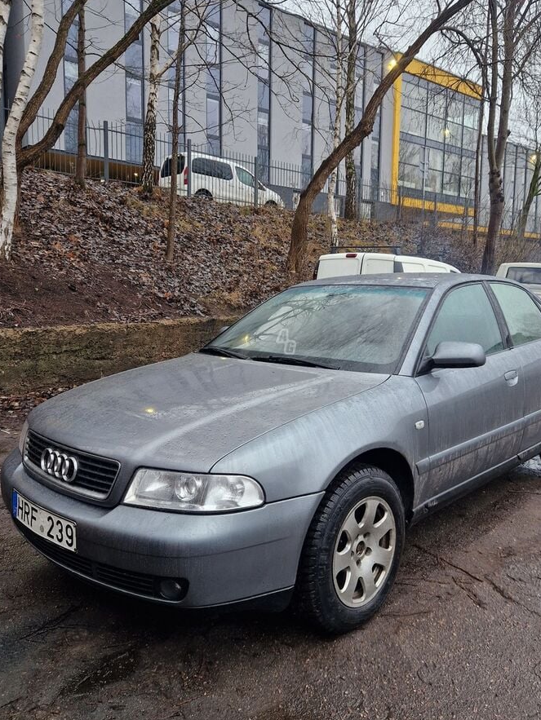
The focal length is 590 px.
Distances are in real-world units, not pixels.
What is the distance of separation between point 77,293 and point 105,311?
0.51 m

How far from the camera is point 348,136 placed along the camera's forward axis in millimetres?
11995

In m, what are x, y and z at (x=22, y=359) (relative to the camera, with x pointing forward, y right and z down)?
(6.34, -2.62, -0.01)

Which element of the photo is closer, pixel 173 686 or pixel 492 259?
pixel 173 686

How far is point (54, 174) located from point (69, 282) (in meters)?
6.83

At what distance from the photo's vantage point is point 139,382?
3118 millimetres

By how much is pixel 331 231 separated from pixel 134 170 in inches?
216

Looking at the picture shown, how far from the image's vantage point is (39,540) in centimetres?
255

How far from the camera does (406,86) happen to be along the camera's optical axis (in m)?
34.0

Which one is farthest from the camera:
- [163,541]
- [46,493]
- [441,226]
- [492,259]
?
[441,226]

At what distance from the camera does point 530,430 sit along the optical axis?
384 centimetres

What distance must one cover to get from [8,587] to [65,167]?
45.4 ft

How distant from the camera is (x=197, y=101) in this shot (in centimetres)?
2329

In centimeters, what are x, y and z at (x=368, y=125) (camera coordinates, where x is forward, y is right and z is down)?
(1129, 190, -454)

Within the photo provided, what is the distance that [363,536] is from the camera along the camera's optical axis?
8.59ft

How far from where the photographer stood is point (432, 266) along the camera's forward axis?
8896 millimetres

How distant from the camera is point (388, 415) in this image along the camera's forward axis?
2716mm

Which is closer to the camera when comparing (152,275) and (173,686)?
(173,686)

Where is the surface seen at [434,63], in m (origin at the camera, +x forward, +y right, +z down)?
(13.55, 3.84, -6.96)

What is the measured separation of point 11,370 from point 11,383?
0.45 ft

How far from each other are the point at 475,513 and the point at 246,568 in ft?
7.34

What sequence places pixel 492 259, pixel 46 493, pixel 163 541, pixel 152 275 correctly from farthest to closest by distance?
pixel 492 259 > pixel 152 275 > pixel 46 493 > pixel 163 541
